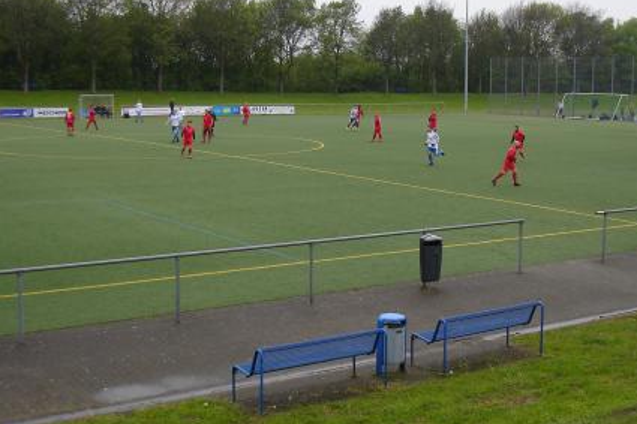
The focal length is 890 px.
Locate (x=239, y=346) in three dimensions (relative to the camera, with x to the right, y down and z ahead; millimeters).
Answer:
(-1095, 1865, 12468)

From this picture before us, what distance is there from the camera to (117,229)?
21.5m

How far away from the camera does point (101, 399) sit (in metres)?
10.4

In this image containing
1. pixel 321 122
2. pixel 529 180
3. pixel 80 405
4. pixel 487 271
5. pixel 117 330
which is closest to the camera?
pixel 80 405

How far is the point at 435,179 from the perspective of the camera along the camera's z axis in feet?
104

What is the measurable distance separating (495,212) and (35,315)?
14029mm

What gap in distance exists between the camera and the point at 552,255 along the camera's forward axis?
61.7ft

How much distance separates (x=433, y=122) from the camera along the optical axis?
39.7 m

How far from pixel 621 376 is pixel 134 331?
6739mm

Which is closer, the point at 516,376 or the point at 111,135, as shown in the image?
the point at 516,376

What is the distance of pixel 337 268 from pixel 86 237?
6.55m

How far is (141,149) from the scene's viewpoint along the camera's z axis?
43.5 metres

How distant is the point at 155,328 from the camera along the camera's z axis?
43.3 ft

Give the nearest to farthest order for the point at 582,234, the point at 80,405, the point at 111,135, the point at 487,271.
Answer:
the point at 80,405 → the point at 487,271 → the point at 582,234 → the point at 111,135

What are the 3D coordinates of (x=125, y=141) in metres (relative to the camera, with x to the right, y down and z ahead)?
(-10.36, -3.79, 48.34)

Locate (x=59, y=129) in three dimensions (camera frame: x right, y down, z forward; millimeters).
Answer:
(-17080, -5454, 59643)

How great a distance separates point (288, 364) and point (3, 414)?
10.2ft

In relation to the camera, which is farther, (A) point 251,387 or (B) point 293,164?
(B) point 293,164

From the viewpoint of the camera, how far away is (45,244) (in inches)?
777

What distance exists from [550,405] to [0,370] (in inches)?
263

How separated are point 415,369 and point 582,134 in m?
50.0

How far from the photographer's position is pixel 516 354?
12.0 metres

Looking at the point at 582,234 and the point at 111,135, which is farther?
the point at 111,135
